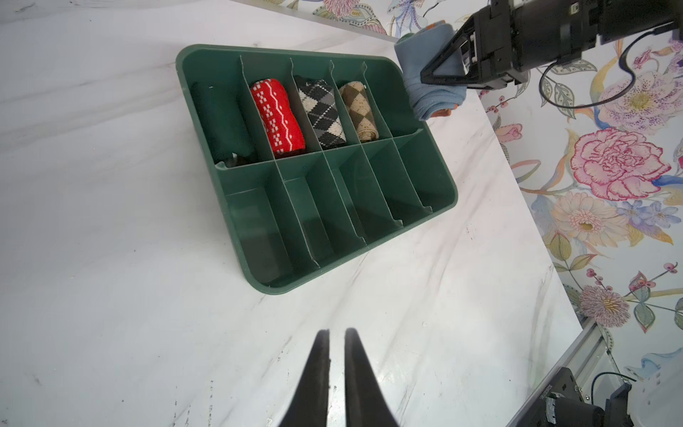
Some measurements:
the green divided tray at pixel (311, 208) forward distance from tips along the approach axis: 229 mm
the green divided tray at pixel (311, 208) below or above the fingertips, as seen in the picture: above
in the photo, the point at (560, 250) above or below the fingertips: above
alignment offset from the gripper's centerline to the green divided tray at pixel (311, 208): 32 mm left, then 58 mm down
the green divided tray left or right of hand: left
